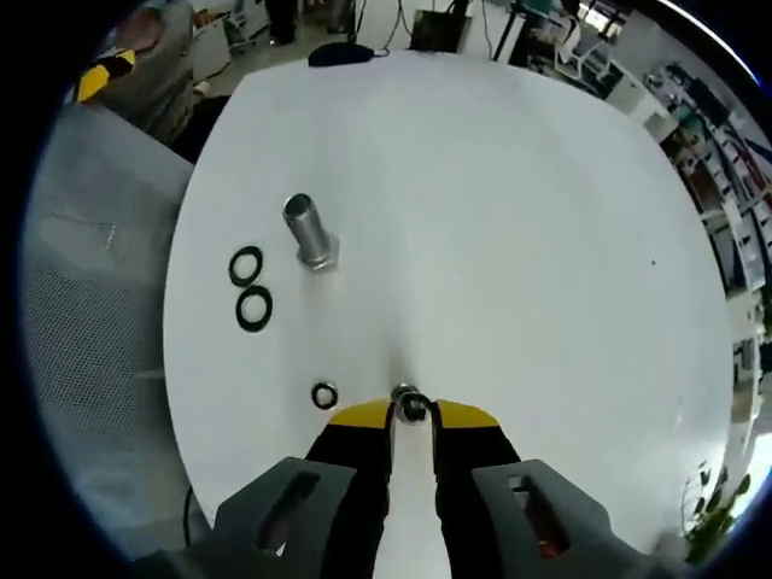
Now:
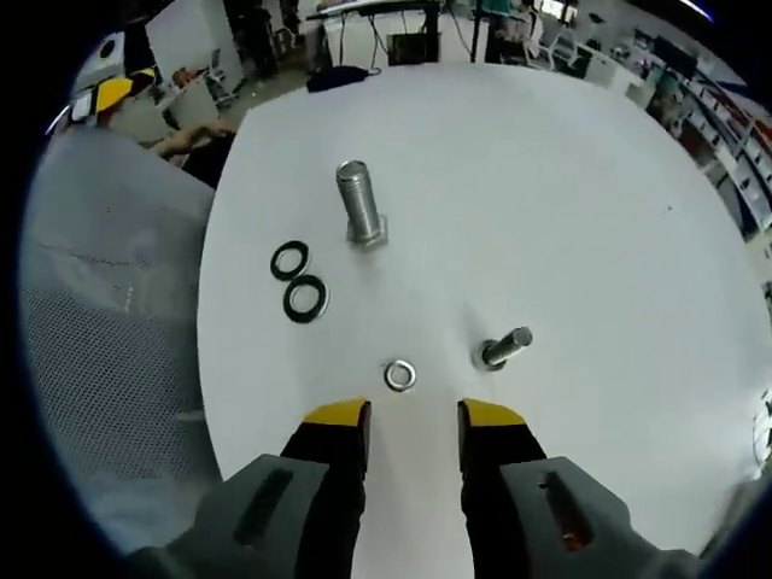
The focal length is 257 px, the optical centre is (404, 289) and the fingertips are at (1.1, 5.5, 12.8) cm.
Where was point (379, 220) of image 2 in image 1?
[329, 244]
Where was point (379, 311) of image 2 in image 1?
[316, 335]
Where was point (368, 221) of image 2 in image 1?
[316, 247]
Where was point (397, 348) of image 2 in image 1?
[326, 372]
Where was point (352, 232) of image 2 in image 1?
[303, 253]
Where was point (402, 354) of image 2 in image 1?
[329, 377]
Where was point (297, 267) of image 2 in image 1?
[251, 275]
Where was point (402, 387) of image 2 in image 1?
[326, 406]
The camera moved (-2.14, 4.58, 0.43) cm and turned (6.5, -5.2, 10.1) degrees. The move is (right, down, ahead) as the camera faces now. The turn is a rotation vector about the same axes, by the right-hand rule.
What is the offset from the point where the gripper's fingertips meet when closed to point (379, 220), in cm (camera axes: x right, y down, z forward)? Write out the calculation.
Same point in image 1: (329, 244)
Lens distortion: small
With the camera's turn undone = (329, 244) rotated by (-6.5, 5.2, -10.1) degrees = (350, 285)
Shift in y = 285 − 220 = 65 px
Pixels from centre = 285 − 289 = -4 px
Depth = (focal length × move down − pixels from centre × move ahead) ÷ shift = (257 × 4.58 − (-4) × 0.43) ÷ 65 = (1177.06 − (-1.72)) ÷ 65 = 1178.78 ÷ 65 = 18.1 cm
Right of the camera ≈ -1.8 cm
Down from the camera ≈ -5.1 cm
Offset = (right, down, depth) − fingertips = (-1.8, -5.1, 18.1) − (1.1, 5.5, 12.8) = (-2.9, -10.6, 5.3) cm
Between the fingers? no
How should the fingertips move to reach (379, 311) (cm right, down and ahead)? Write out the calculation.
Same point in image 1: (316, 335)
Lens distortion: small
With the camera's turn undone = (316, 335) rotated by (-6.5, 5.2, -10.1) degrees = (351, 377)
Shift in y = 377 − 311 = 66 px
Pixels from centre = 377 − 289 = 88 px
Depth = (focal length × move down − pixels from centre × move ahead) ÷ shift = (257 × 4.58 − 88 × 0.43) ÷ 66 = (1177.06 − 37.84) ÷ 66 = 1139.22 ÷ 66 = 17.3 cm
Right of the camera = (x − centre x) × depth ÷ focal length = (379 − 404) × 17.3 ÷ 257 = -1.7 cm
Down from the camera = (y − centre y) × depth ÷ focal length = (311 − 289) × 17.3 ÷ 257 = 1.5 cm
Offset = (right, down, depth) − fingertips = (-1.7, 1.5, 17.3) − (1.1, 5.5, 12.8) = (-2.8, -4.0, 4.5) cm
Between the fingers? no
